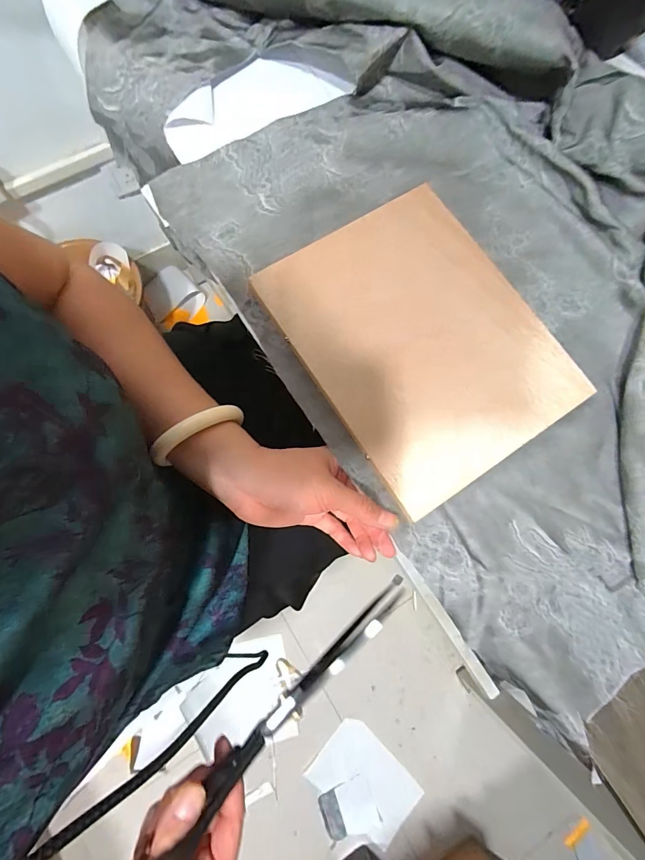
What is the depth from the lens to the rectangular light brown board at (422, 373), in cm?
34.4
